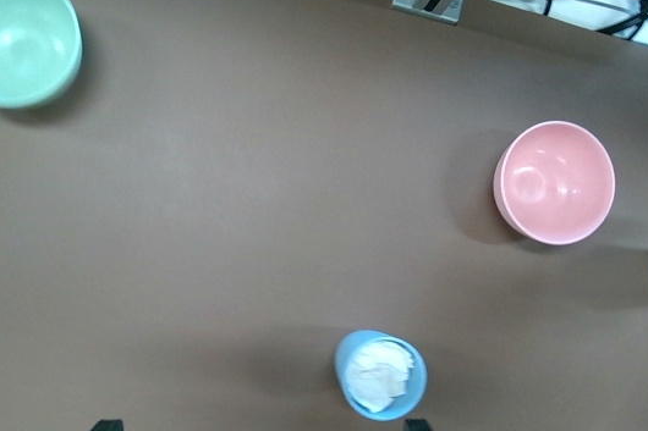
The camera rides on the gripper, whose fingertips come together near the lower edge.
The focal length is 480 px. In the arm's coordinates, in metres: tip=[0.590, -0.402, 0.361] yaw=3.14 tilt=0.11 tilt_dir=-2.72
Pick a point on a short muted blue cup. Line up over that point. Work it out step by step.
Short muted blue cup: pixel (357, 340)
Spot straight below the gripper: (252, 293)
Offset right in the image ~ 0.106 m
Offset up in the image ~ -0.045 m
Image right, in the arm's axes = (cos(yaw), sin(yaw)) = (cos(3.14), sin(3.14)) = (-1.000, 0.002)
Image up, in the arm's axes = (-sin(yaw), cos(yaw)) = (-0.002, -1.000)
Move = offset right * image right + offset up * image up = 0.106 * (-1.000, 0.002) + (-0.045) * (-0.002, -1.000) = (-0.106, 0.045) m
Target = tip + move = (0.590, -0.402) + (-0.106, 0.045) = (0.484, -0.357) m
Distance to move = sqrt((-0.106)**2 + 0.045**2) = 0.115 m
Already lined up (within 0.02 m)? 0.115 >= 0.02, so no
